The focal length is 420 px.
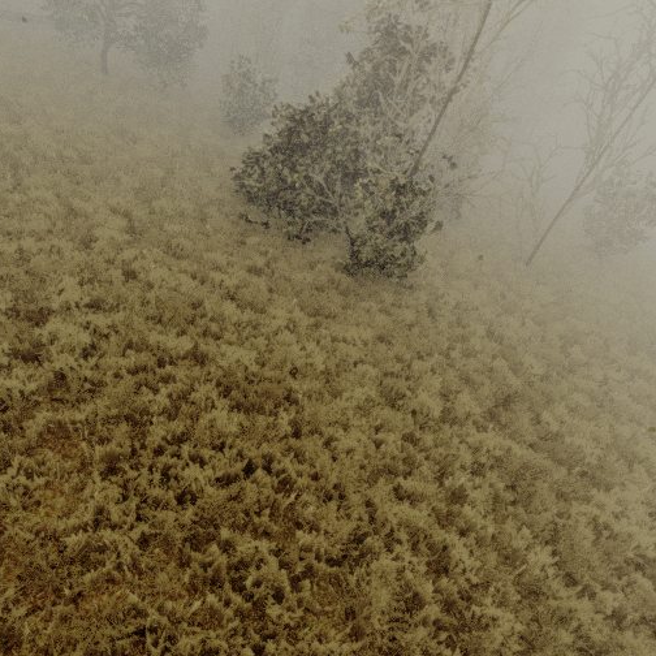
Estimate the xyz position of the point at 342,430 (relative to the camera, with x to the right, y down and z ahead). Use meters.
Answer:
(0.23, 1.73, 6.98)

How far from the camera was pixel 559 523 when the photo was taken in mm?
6537

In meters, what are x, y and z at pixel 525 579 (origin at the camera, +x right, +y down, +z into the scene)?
(2.62, 3.38, 5.62)

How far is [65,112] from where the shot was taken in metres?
15.3

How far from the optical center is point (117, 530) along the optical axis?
4.41m

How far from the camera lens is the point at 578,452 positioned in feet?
26.9

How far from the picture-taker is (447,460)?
276 inches

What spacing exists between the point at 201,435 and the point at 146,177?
9566 millimetres

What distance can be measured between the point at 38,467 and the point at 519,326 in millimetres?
12180

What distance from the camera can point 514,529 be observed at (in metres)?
6.00

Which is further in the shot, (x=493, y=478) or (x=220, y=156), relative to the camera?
(x=220, y=156)

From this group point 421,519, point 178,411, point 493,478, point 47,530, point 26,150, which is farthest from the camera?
point 26,150

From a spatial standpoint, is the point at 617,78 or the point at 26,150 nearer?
the point at 26,150

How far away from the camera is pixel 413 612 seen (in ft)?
15.6

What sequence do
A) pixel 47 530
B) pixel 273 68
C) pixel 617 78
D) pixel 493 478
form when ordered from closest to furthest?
pixel 47 530 < pixel 493 478 < pixel 617 78 < pixel 273 68

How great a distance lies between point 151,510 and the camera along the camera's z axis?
4585 mm

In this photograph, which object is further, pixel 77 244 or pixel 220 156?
pixel 220 156

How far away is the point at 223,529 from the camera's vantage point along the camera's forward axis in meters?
4.78

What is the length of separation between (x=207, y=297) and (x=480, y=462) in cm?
611

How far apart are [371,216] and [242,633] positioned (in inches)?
325
